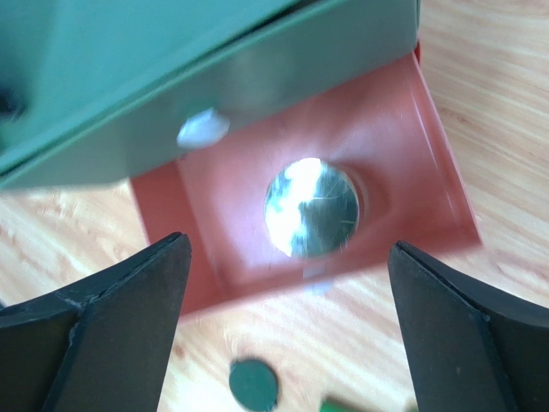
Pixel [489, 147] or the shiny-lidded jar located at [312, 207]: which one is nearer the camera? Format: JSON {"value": "shiny-lidded jar located at [312, 207]"}
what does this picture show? a close view of an open reddish drawer in a teal-green cabinet with a shiny round object inside, seen from between two dark gripper fingers.
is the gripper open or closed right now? it's open, with a wide gap between the fingers.
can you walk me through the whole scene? a reddish drawer is pulled out from a teal-green cabinet on a light wood-grain surface, and a shiny round silvery object sits inside it. two dark gripper fingers reach in from the bottom corners. there's also a small dark green round piece and part of another green item on the surface near the bottom.
